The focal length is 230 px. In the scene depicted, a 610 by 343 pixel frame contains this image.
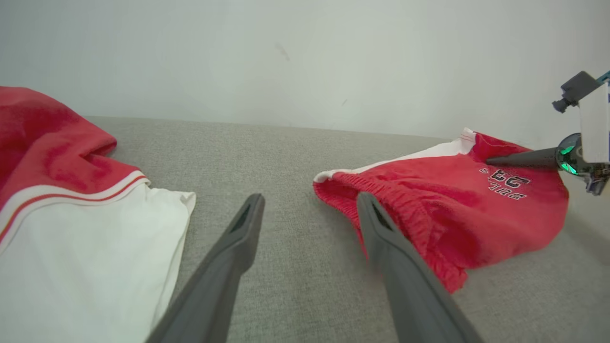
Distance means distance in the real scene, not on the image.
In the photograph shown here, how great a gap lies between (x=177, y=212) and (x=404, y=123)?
61.9cm

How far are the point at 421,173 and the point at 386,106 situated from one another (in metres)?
0.385

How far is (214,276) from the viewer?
0.219 ft

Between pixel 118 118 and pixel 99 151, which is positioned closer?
pixel 99 151

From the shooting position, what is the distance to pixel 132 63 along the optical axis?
40.3 centimetres

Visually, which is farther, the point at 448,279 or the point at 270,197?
the point at 270,197

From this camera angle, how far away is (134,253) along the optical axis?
13.3 cm

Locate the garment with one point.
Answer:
(429, 200)

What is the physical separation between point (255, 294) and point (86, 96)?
521mm

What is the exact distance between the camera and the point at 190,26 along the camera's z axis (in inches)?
15.49

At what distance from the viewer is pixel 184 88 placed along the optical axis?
44.9 centimetres

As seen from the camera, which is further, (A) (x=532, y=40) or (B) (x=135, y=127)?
(A) (x=532, y=40)

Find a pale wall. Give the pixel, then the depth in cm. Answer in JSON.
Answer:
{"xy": [305, 57], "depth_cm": 47.0}

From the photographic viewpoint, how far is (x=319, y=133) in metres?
0.349

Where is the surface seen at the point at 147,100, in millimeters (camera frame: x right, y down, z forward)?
(-306, -160, 444)

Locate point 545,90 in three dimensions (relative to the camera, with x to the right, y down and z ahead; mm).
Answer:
(755, -290, 691)

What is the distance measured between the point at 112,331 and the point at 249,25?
0.471 meters

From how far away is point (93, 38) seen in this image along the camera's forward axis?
1.205ft

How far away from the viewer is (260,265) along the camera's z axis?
0.152 metres
